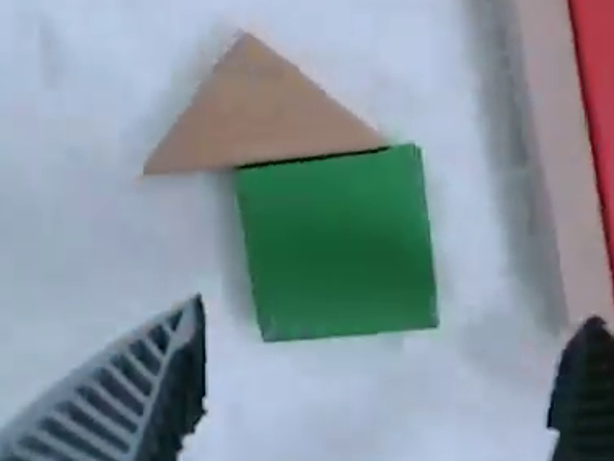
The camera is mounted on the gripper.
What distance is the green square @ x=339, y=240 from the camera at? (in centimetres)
14.4
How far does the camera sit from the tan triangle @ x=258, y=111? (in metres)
0.139
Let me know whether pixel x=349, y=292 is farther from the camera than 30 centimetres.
No
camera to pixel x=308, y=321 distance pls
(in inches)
5.8
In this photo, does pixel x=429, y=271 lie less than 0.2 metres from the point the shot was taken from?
Yes
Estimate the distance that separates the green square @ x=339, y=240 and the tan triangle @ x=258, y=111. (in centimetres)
2.9
